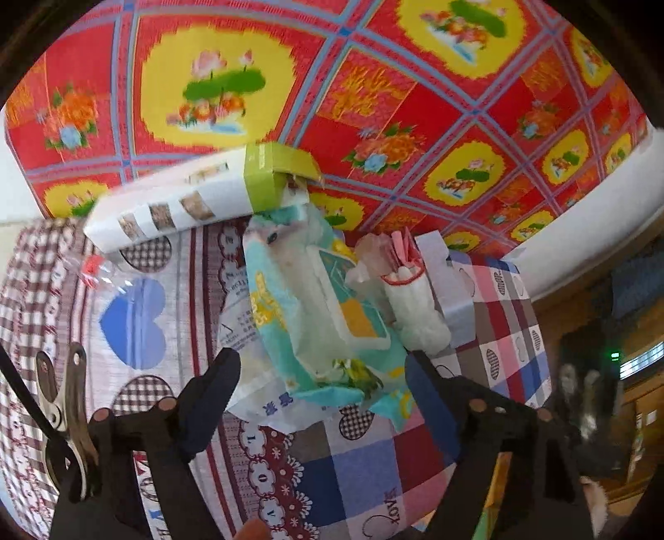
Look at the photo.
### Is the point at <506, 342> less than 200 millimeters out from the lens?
no

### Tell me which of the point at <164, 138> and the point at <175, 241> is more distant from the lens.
the point at <175, 241>

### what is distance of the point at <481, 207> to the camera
about 333 millimeters

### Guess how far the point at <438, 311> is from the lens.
about 200 millimeters

